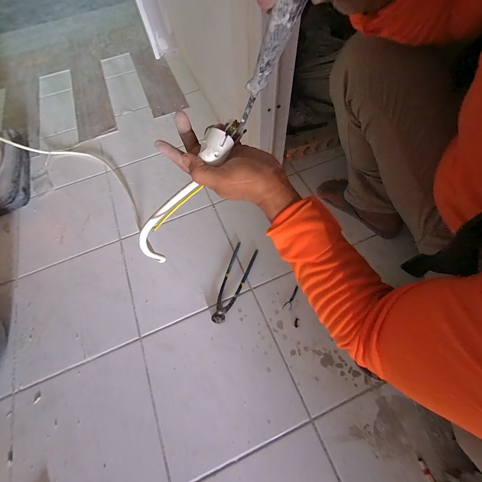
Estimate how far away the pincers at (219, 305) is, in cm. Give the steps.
Opposite edges: (240, 244), (211, 319)
Physical size ≈ 21.4 cm
Size in the image = √((240 - 211)² + (319 - 244)²) = 80 px
Focal length ≈ 230 px
Depth = focal length · physical size / size in the image = 230 · 21.4 / 80 = 61.5 cm
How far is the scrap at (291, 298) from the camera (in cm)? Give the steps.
Opposite edges: (298, 285), (283, 308)
Physical size ≈ 6.9 cm
Size in the image = √((298 - 283)² + (308 - 285)²) = 27 px
Depth = focal length · physical size / size in the image = 230 · 6.9 / 27 = 58.8 cm
